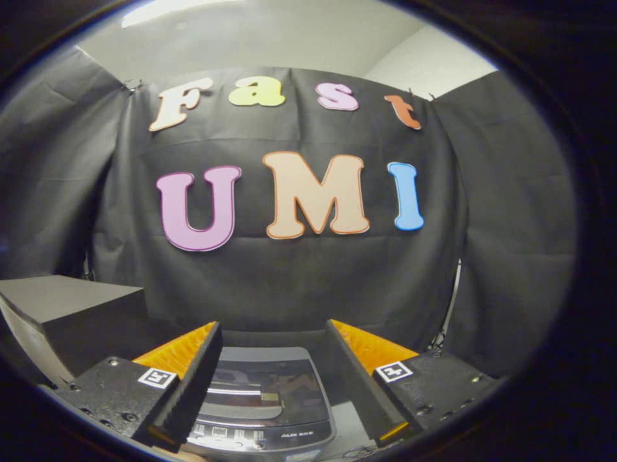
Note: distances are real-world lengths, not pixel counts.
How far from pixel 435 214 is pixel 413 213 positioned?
134 millimetres

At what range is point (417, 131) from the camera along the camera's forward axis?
824 millimetres

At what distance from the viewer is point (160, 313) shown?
580 millimetres

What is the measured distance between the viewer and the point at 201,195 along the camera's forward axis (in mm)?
627

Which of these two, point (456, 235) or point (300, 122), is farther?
point (456, 235)

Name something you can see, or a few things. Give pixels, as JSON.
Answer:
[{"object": "dark box", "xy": [71, 308]}, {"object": "washing machine", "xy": [263, 410]}]

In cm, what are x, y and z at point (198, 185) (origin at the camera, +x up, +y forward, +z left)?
(18.4, 62.8, 36.6)

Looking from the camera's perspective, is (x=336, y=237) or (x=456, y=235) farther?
(x=456, y=235)

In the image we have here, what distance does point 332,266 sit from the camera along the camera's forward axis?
681mm

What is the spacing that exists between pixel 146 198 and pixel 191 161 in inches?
9.11

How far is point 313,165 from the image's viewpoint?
0.686 m

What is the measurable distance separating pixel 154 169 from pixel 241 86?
1.833ft

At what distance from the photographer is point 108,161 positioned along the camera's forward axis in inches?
20.29

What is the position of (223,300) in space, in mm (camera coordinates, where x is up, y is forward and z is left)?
(-267, 622, 277)

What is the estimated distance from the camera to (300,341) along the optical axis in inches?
25.59

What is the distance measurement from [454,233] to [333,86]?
94.1cm

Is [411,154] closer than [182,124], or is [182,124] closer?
[182,124]

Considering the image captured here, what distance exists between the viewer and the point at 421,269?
75.0 cm
